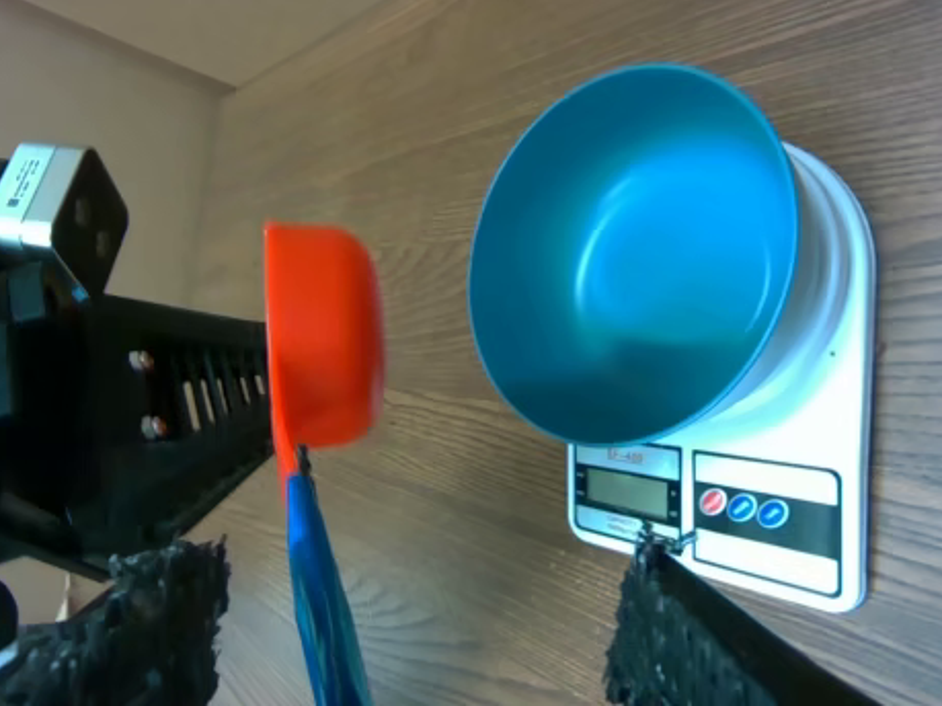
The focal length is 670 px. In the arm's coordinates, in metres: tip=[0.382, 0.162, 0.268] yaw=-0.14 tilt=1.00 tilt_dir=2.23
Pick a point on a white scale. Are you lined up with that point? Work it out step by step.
White scale: at (754, 483)
Spot straight below the gripper: (922, 511)
Gap right in the picture ≈ -0.060 m
Gap up in the picture ≈ 0.011 m
Picture right, in the arm's axes = (cos(yaw), sin(yaw)) = (cos(-0.14), sin(-0.14)) = (0.990, -0.140)
Picture up, in the arm's axes = (-sin(yaw), cos(yaw)) = (0.140, 0.990)
Move = gap right · picture right + gap up · picture up = -0.060 · (0.990, -0.140) + 0.011 · (0.140, 0.990) = (-0.058, 0.019) m
Goal = tip + move = (0.382, 0.162) + (-0.058, 0.019) = (0.324, 0.181) m
Distance to move = √((-0.058)² + 0.019²) = 0.061 m
Lined up (within 0.02 m)? 0.061 ≥ 0.02, so no
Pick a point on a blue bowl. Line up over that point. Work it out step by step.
Blue bowl: at (635, 237)
Spot straight below the gripper: (922, 511)
Gap right in the picture ≈ -0.102 m
Gap up in the picture ≈ 0.137 m
Picture right, in the arm's axes = (cos(yaw), sin(yaw)) = (cos(-0.14), sin(-0.14)) = (0.990, -0.140)
Picture up, in the arm's axes = (-sin(yaw), cos(yaw)) = (0.140, 0.990)
Move = gap right · picture right + gap up · picture up = -0.102 · (0.990, -0.140) + 0.137 · (0.140, 0.990) = (-0.082, 0.150) m
Goal = tip + move = (0.382, 0.162) + (-0.082, 0.150) = (0.300, 0.312) m
Distance to move = √((-0.082)² + 0.150²) = 0.171 m
Lined up before the move (within 0.02 m)? 0.171 ≥ 0.02, so no
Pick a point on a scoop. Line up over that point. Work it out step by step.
Scoop: at (321, 284)
Spot straight below the gripper: (922, 511)
Gap right in the picture ≈ -0.063 m
Gap up in the picture ≈ 0.061 m
Picture right, in the arm's axes = (cos(yaw), sin(yaw)) = (cos(-0.14), sin(-0.14)) = (0.990, -0.140)
Picture up, in the arm's axes = (-sin(yaw), cos(yaw)) = (0.140, 0.990)
Move = gap right · picture right + gap up · picture up = -0.063 · (0.990, -0.140) + 0.061 · (0.140, 0.990) = (-0.054, 0.069) m
Goal = tip + move = (0.382, 0.162) + (-0.054, 0.069) = (0.328, 0.231) m
Distance to move = √((-0.054)² + 0.069²) = 0.088 m
Lined up before the move (within 0.02 m)? 0.088 ≥ 0.02, so no
